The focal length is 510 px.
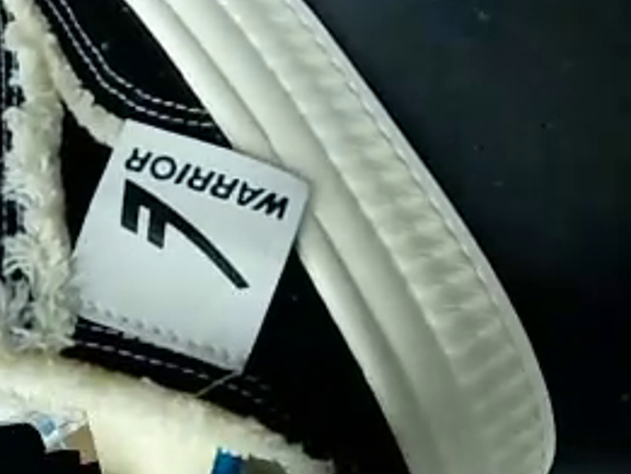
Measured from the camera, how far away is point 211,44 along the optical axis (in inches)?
3.67

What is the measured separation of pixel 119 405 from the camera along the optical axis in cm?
7.2

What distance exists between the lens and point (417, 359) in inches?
3.37

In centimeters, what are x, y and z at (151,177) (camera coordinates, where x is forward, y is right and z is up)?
(8.3, -2.7, 1.1)

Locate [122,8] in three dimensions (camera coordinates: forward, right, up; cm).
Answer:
(9.5, -3.7, 5.0)

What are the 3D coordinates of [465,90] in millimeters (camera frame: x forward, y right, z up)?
(86, 27, 27)

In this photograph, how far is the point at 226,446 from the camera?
0.076m

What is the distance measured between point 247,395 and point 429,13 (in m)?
0.073

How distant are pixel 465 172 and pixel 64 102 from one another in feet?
0.261

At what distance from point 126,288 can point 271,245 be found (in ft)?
0.082

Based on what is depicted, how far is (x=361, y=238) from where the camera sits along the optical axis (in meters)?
0.090

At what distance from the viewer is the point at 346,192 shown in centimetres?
9.2

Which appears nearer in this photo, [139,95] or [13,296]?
[13,296]

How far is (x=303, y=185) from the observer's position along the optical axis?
0.087m

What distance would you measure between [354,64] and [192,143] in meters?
0.040

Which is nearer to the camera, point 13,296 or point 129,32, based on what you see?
point 13,296

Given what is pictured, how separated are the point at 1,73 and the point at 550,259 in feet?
0.385

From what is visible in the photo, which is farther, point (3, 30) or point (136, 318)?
point (3, 30)

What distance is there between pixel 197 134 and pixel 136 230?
0.021m

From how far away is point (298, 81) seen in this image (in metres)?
0.097

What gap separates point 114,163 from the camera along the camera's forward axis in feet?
0.269
